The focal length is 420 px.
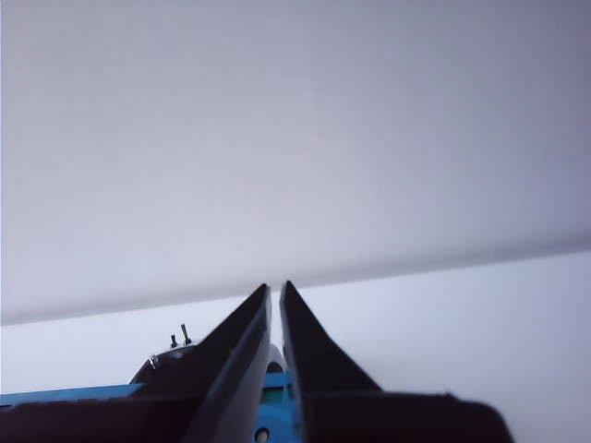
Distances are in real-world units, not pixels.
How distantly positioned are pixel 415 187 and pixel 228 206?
0.941ft

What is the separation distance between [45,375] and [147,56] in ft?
1.578

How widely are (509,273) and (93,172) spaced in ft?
2.100

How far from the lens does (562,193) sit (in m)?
0.590

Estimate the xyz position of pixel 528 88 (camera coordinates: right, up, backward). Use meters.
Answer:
(0.295, 0.171, -0.546)

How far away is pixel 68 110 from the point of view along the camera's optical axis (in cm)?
63.6

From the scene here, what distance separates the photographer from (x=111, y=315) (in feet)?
2.467

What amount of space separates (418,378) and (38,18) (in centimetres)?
68.5

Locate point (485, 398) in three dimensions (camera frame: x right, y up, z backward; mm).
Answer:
(172, -167, -395)

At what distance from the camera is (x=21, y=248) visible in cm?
74.4

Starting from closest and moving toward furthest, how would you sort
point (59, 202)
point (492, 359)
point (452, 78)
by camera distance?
point (492, 359) < point (452, 78) < point (59, 202)

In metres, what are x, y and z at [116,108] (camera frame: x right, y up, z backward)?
(-0.273, 0.165, -0.625)

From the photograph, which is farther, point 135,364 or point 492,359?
point 135,364

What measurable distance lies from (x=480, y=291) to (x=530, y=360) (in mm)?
141

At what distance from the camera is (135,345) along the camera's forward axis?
0.631 m

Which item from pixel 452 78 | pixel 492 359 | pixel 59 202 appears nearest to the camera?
pixel 492 359

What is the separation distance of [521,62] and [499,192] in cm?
17.4

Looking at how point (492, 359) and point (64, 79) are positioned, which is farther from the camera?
point (64, 79)

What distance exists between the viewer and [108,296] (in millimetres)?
762

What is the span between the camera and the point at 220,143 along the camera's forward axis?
62.5 centimetres

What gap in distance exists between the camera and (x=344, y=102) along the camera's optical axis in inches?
22.80

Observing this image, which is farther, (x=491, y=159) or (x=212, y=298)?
(x=212, y=298)

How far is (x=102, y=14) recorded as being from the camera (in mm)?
576
